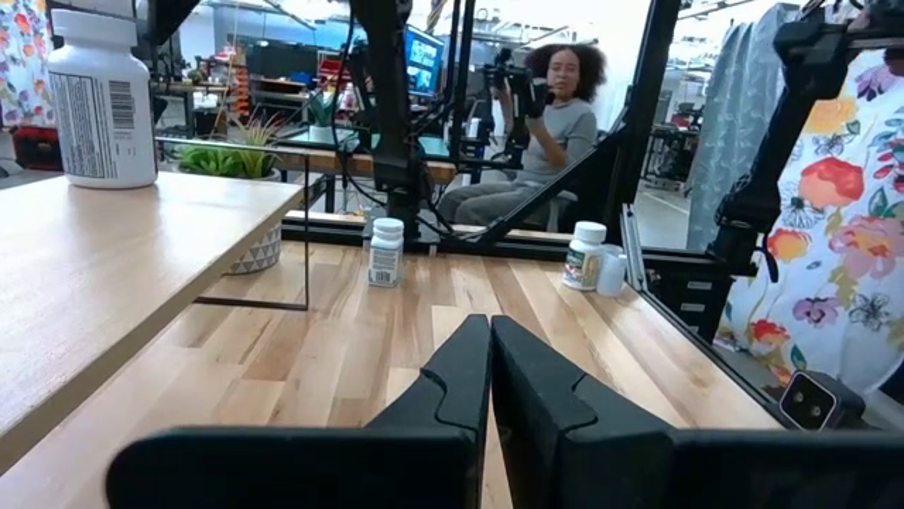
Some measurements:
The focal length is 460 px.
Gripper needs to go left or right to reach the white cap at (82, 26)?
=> Left.
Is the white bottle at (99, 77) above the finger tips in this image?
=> Yes.
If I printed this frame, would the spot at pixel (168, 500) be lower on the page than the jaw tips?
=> Yes.
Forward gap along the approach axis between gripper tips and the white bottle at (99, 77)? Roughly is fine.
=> 273 mm.
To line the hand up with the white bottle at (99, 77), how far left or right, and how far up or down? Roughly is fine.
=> Left 282 mm, up 67 mm.
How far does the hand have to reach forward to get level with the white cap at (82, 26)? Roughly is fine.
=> 280 mm.
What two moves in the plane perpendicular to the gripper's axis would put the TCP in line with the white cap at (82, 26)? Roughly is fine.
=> Left 290 mm, up 103 mm.
